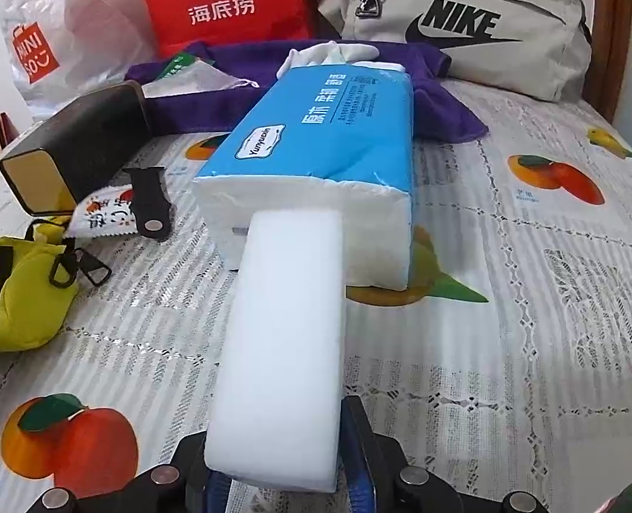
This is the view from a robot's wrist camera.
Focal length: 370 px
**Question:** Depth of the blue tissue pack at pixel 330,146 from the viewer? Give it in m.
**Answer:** 0.143

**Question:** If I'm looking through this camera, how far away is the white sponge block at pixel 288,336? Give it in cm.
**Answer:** 8.8

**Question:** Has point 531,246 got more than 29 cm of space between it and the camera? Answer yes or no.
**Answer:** No

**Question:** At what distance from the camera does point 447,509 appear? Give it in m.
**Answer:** 0.058

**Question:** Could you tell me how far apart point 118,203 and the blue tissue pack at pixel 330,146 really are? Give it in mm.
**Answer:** 153

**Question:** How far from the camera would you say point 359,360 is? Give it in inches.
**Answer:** 5.4

